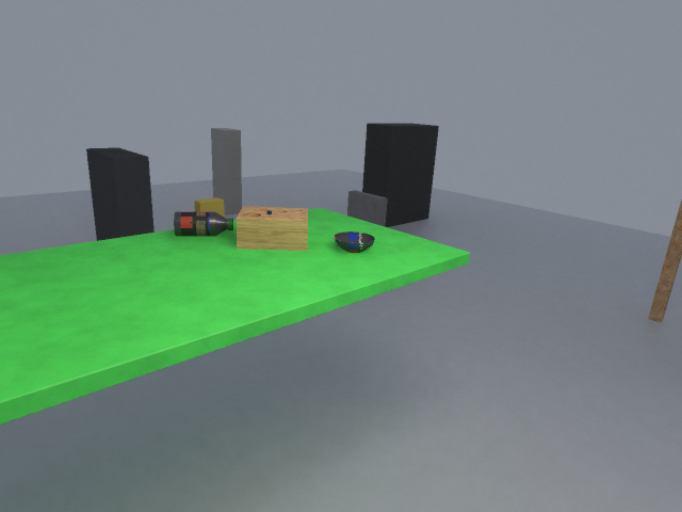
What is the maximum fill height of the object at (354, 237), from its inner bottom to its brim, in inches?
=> 1.1 inches
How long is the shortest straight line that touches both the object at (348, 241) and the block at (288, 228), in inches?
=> 2.4 inches
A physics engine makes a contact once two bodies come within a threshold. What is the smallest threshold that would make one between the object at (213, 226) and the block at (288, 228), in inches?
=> 0.8 inches
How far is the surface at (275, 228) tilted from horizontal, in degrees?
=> 90 deg
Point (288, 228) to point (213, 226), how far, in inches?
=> 7.7 inches
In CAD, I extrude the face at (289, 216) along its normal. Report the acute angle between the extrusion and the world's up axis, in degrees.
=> 2 deg
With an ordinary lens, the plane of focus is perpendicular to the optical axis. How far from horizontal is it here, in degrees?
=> 72 deg
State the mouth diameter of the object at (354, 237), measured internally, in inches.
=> 3.6 inches
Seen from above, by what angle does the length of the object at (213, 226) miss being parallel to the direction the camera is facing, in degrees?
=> 79 deg
